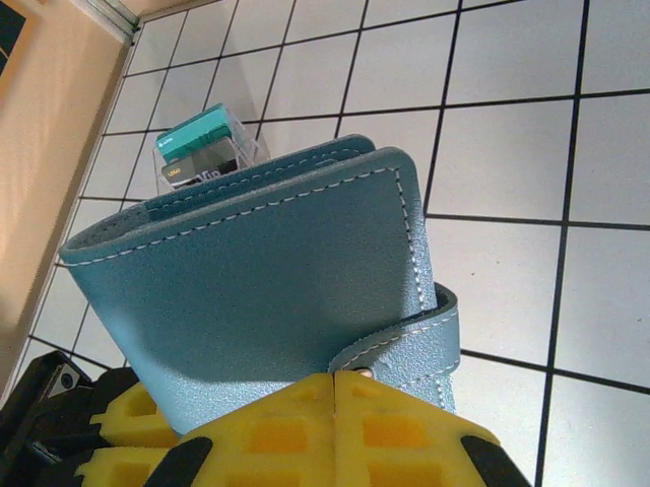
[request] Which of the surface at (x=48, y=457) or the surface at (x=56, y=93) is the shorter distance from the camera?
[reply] surface at (x=48, y=457)
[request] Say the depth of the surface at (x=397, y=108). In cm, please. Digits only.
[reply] 36.6
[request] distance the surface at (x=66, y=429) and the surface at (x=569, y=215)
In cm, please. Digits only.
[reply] 30.3
